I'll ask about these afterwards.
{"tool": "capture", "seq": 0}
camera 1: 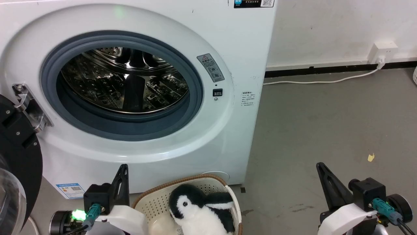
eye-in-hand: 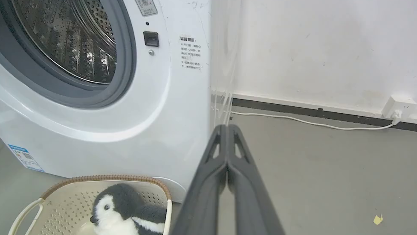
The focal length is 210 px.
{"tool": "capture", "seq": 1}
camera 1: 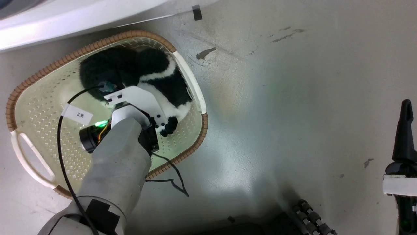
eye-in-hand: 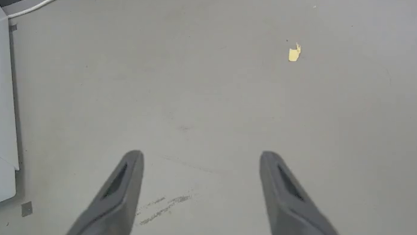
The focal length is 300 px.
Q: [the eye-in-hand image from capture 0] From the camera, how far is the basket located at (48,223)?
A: 48.5 centimeters.
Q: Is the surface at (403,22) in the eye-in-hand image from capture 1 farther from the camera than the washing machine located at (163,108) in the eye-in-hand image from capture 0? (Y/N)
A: Y.
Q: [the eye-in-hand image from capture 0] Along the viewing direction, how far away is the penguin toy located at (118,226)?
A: 44.0 centimeters.
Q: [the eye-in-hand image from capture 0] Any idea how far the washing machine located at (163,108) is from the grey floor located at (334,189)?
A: 62.4 centimeters.
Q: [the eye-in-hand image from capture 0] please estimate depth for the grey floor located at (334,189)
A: 65.6 centimeters.
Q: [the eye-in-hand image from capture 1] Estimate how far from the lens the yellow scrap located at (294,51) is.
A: 55.9 centimeters.
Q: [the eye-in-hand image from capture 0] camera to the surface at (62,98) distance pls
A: 46.7 centimeters.
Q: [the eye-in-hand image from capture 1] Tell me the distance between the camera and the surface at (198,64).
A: 55.4 centimeters.
